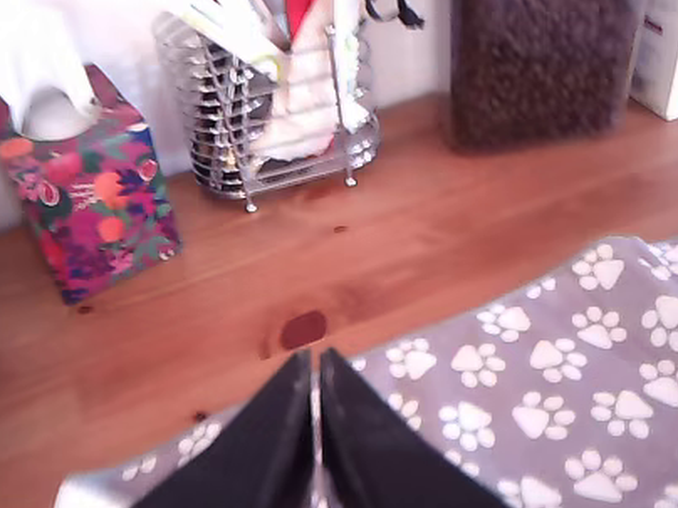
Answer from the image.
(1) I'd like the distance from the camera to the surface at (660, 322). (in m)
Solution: 0.479
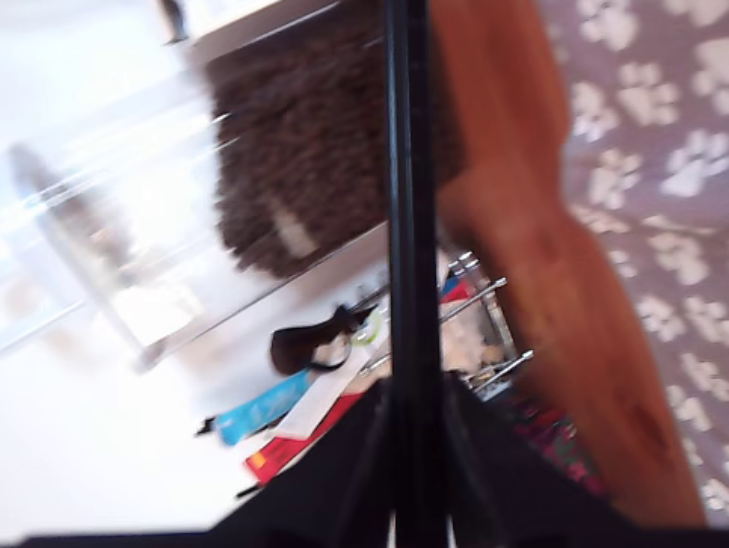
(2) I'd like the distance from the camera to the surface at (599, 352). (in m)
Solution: 0.486
